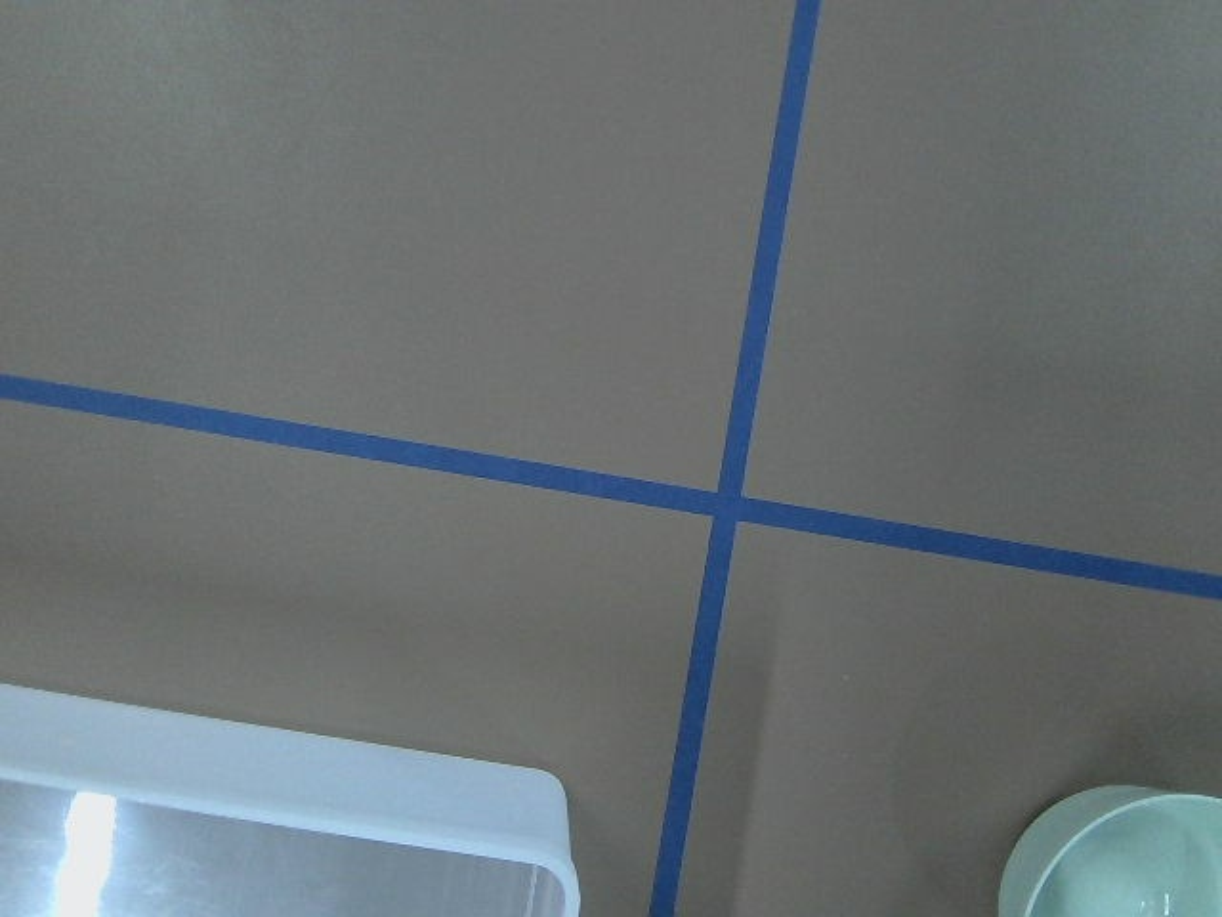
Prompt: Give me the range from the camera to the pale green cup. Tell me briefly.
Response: Looks like 358 mm.

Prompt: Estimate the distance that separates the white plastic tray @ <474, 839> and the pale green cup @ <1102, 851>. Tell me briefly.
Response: Approximately 261 mm.

